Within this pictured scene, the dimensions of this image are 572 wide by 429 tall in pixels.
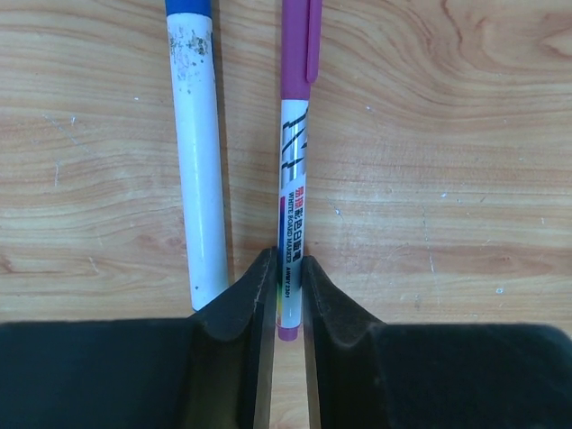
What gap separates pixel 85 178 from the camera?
139 millimetres

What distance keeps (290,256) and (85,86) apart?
99mm

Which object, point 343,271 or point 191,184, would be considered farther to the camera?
point 343,271

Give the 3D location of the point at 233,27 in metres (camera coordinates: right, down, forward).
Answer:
(-0.019, -0.068, 0.127)

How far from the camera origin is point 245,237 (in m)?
0.148

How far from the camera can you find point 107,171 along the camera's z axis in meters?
0.139

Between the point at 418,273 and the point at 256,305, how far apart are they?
0.095m

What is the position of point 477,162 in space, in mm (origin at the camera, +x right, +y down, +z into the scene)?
(80, -22, 144)

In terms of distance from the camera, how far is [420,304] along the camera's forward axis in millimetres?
161

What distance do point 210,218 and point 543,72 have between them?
14.2 centimetres

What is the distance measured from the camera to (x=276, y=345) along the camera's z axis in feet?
0.534

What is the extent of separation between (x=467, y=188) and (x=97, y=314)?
17.0 cm

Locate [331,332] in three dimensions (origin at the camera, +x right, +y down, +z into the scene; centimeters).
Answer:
(0.9, 2.3, 6.9)

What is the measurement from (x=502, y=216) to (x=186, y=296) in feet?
0.469

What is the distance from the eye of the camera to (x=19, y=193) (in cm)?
13.9

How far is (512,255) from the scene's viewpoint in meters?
0.156

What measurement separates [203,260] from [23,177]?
3.06 inches

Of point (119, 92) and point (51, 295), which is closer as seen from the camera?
point (119, 92)

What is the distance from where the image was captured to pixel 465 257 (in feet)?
0.510

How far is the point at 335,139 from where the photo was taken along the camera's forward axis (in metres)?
0.139

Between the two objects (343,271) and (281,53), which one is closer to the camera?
(281,53)
